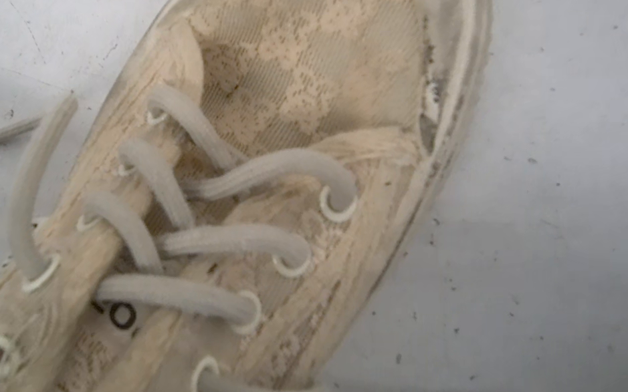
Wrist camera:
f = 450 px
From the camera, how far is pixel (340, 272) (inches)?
4.0 in
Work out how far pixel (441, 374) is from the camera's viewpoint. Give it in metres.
0.150 m
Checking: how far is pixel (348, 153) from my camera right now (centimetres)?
10.9 cm
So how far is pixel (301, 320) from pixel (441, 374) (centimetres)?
7.1 cm
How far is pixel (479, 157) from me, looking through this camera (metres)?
0.161 m
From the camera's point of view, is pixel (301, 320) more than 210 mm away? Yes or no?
no
